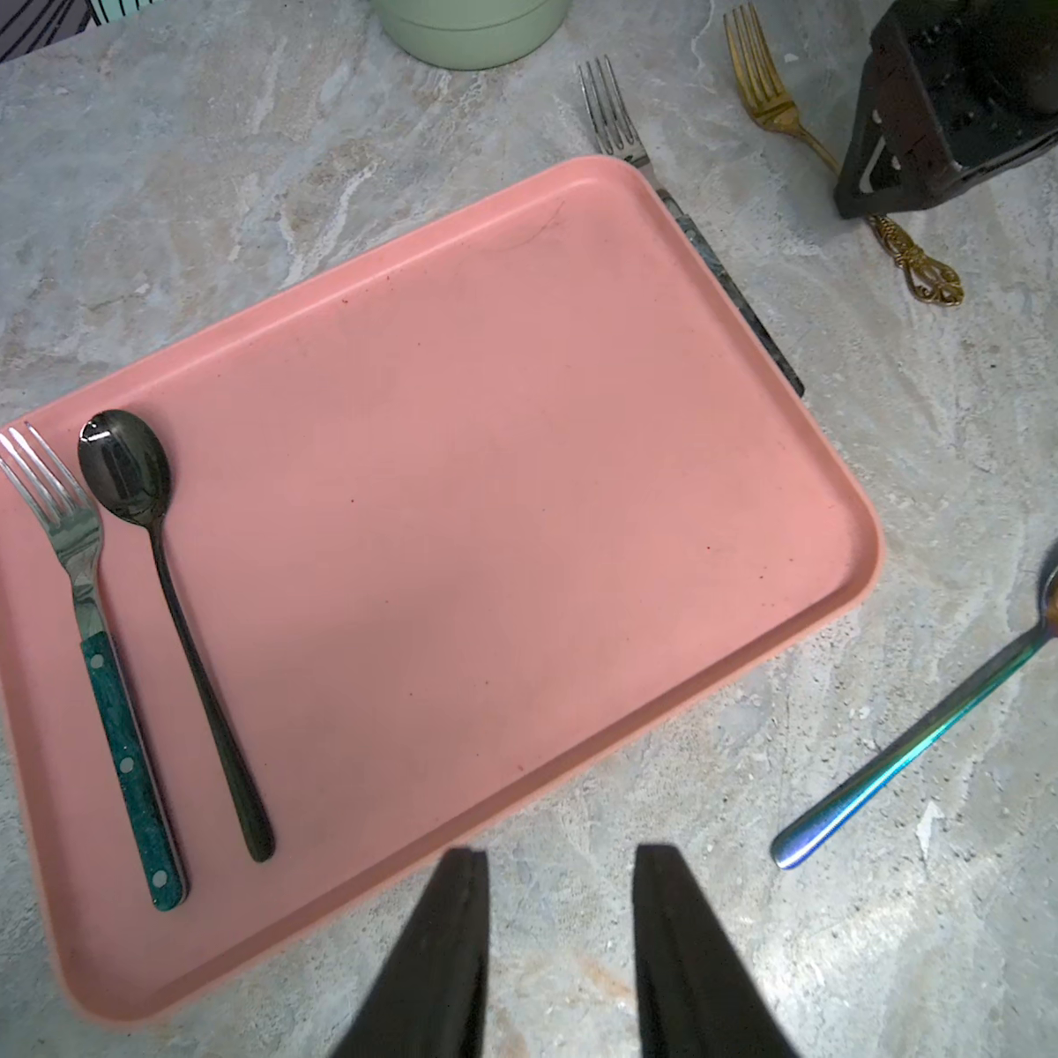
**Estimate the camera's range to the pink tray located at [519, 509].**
It's about 28.6 cm away.

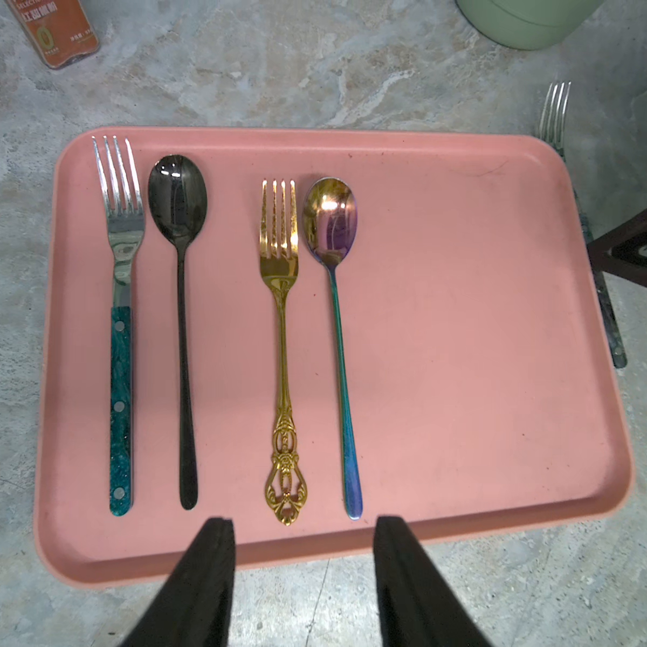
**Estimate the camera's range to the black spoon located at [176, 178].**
It's about 24.2 cm away.

